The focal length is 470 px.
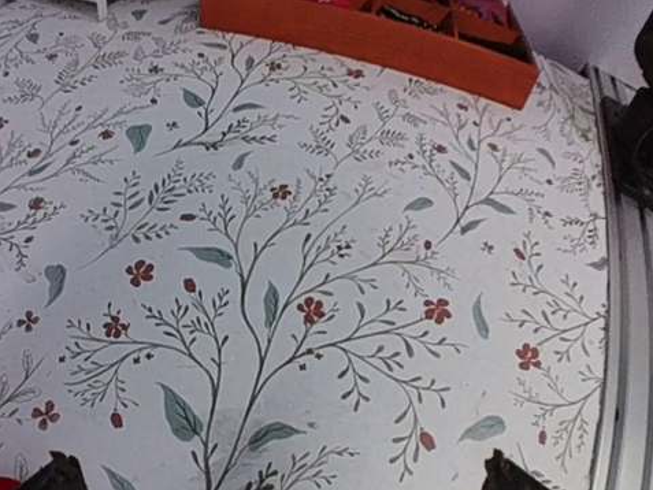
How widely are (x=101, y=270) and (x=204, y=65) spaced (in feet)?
0.747

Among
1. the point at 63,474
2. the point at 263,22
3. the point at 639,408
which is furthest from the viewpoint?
the point at 263,22

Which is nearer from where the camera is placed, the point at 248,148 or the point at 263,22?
the point at 248,148

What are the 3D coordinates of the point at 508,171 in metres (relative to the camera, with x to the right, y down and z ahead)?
(0.149, -0.060, 0.361)

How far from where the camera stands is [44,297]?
218 millimetres

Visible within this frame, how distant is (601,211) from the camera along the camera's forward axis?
35.8 cm

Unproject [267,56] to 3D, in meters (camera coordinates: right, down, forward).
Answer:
(-0.052, -0.174, 0.406)

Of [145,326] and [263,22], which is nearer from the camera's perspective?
[145,326]

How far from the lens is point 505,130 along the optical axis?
1.318ft

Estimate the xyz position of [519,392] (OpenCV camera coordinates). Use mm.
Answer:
(109, 80, 237)

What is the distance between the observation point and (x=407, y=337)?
0.247 metres

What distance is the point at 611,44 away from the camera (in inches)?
22.14

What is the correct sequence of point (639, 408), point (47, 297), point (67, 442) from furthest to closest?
point (639, 408) → point (47, 297) → point (67, 442)

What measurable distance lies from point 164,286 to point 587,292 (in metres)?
0.277

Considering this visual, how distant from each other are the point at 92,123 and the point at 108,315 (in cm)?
16.9

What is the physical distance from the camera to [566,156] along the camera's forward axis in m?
0.399

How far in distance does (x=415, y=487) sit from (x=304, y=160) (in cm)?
22.0

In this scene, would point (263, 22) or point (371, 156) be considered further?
point (263, 22)

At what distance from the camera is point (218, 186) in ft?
0.955

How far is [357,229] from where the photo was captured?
0.289 m

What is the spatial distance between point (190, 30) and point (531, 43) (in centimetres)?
49.0

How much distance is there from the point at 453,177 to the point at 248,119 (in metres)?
0.160

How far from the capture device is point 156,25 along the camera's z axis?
0.422 meters
